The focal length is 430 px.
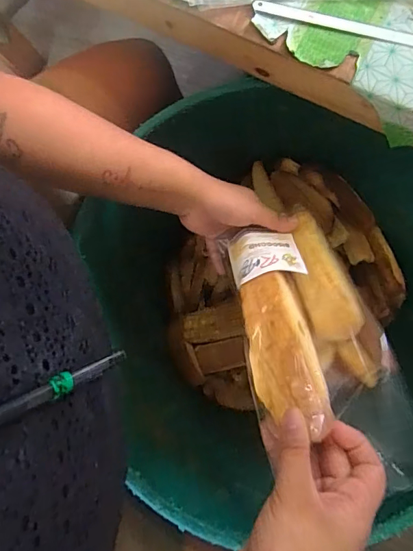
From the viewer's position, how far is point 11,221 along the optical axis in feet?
0.746

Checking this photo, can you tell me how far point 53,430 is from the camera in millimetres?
222

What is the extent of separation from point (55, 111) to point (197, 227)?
0.166 m

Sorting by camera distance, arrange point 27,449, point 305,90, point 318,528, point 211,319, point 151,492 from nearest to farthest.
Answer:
point 27,449 → point 318,528 → point 305,90 → point 151,492 → point 211,319

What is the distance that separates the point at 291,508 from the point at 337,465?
5.8cm

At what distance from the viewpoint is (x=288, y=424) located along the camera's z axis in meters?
0.283

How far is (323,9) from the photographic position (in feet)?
1.076

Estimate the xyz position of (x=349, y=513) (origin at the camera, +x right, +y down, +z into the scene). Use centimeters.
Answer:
(8.3, 13.0, 25.8)

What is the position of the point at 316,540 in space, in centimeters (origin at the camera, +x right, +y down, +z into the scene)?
(6.1, 13.7, 24.8)

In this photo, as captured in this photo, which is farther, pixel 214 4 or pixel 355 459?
pixel 214 4

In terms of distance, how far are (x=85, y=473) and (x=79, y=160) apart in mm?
224

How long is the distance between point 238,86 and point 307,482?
350 mm

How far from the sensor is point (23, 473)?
20.2cm

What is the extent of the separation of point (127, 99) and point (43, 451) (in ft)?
1.223

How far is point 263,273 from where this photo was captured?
0.377 metres

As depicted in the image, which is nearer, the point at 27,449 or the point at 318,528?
the point at 27,449

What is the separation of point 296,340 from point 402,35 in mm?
267

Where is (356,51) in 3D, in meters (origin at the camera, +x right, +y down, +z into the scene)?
(0.126, -0.189, 0.324)

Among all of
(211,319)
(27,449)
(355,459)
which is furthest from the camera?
(211,319)

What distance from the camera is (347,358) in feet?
1.237

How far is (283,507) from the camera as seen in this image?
0.258m

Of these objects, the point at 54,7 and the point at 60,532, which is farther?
the point at 54,7

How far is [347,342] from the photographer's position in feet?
1.233
